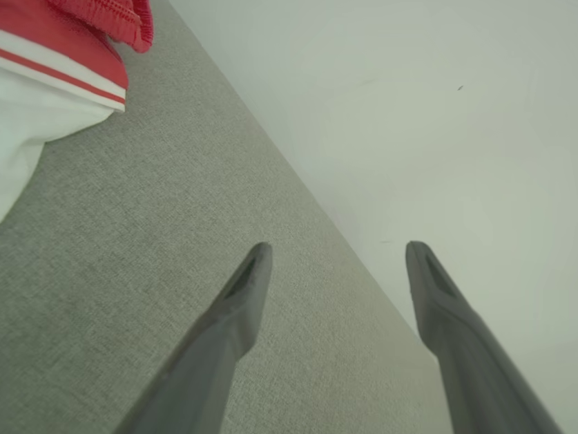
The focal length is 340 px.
[INFO] the point at [166, 202] distance from viewpoint: 24.2 centimeters
[INFO] line length the point at [465, 259] to the point at [426, 289]: 63.4 centimeters
[INFO] distance from the point at [166, 202] to the point at [74, 314]: 9.4 centimeters
[INFO] camera distance the point at [74, 314] minus the point at [71, 432]: 2.2 centimeters
[INFO] the point at [105, 363] z-depth: 16.7 centimeters
[INFO] depth of the point at [102, 264]: 18.8 centimeters
